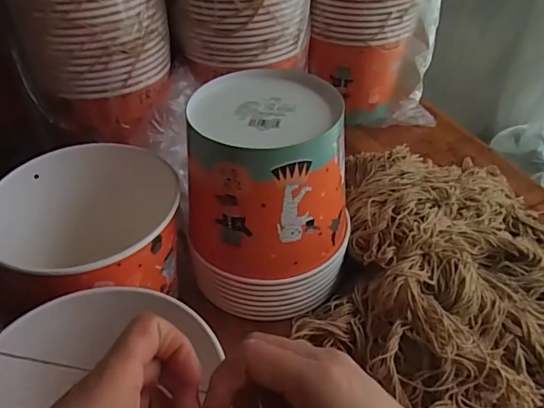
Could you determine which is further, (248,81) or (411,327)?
(248,81)

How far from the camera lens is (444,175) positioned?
547 mm

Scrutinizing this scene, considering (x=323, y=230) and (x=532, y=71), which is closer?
(x=323, y=230)

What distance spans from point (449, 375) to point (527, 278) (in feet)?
0.511

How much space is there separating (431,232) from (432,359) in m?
0.131

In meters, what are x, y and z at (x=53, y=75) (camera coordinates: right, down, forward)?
(-0.237, -0.139, 0.515)

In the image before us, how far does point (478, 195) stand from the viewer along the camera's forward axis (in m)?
0.537

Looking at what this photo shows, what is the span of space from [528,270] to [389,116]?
0.315 meters

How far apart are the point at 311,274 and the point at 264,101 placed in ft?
0.531

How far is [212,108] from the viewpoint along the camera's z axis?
40.5cm

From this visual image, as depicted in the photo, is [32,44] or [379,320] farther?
[32,44]

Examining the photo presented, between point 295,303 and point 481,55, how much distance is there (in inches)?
36.75

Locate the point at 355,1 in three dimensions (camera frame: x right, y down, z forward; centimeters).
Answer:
(10.0, -24.2, 58.9)

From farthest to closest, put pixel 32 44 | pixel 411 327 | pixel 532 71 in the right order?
1. pixel 532 71
2. pixel 32 44
3. pixel 411 327

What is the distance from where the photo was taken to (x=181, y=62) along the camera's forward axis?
0.602 metres

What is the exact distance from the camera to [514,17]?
3.631ft

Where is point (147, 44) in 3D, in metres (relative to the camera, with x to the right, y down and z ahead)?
(-0.136, -0.173, 0.523)

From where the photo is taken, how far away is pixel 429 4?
2.007ft

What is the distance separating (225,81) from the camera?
0.432 meters

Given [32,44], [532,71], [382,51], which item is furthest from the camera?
[532,71]

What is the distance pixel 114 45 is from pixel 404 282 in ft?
1.210

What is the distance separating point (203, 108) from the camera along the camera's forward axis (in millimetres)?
402

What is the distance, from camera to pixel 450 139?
0.689 m
